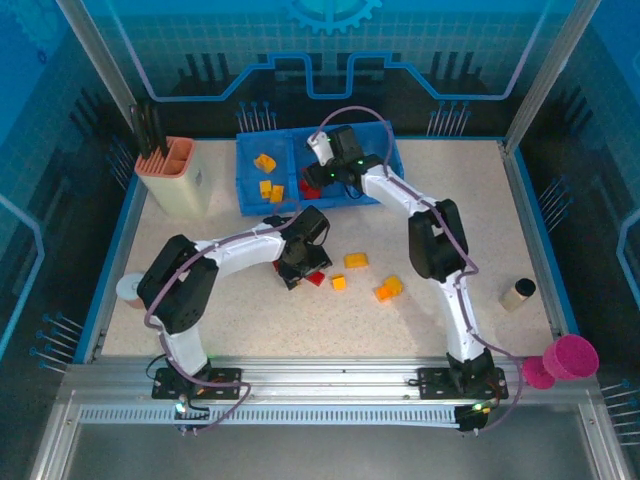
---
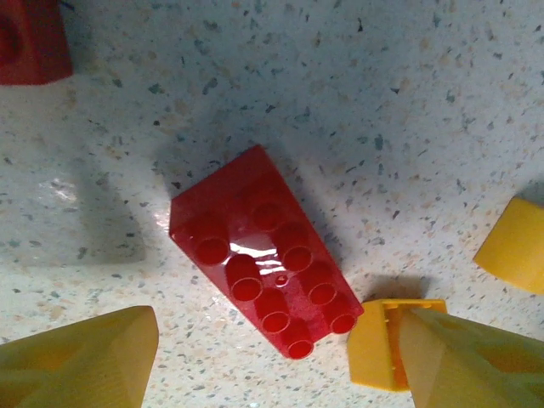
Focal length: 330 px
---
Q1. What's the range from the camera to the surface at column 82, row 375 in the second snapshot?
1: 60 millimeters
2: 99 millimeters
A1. 1

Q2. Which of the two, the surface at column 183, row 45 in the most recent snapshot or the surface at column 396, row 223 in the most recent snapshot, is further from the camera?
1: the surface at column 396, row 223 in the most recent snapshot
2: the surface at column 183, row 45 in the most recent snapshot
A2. 1

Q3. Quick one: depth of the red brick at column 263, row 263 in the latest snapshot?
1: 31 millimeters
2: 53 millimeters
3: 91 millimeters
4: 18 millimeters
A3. 3

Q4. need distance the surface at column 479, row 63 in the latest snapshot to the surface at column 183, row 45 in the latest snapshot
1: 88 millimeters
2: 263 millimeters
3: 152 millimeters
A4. 1

